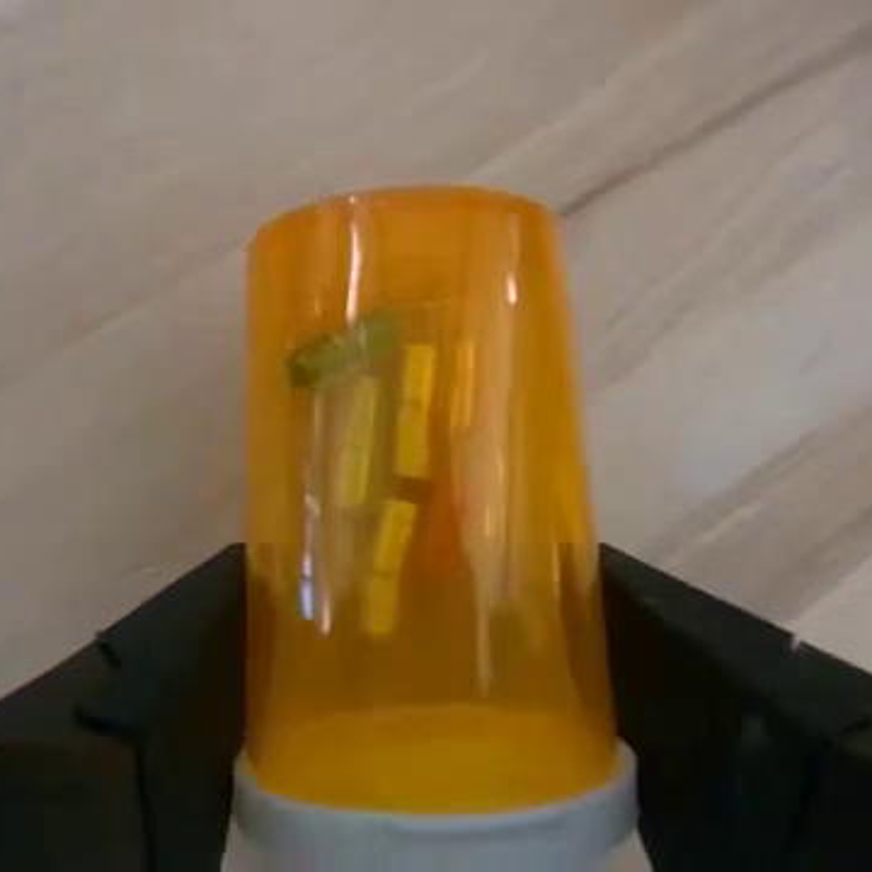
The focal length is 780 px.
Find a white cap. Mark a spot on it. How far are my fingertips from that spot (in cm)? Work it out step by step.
Where the fingertips would meet: pixel (414, 571), depth: about 10.9 cm
White cap: pixel (558, 836), depth: about 7.4 cm
Ahead = object depth - fingertip depth = 7.4 - 10.9 = -3.5 cm
Right of the fingertips: about 1.1 cm
Down from the fingertips: about 2.0 cm
Distance = sqrt(ahead^2 + right^2 + down^2) = sqrt((-3.5)^2 + 1.1^2 + 2.0^2) = 4.2 cm
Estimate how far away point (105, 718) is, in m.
0.06
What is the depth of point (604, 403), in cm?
12.2
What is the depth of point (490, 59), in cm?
12.4
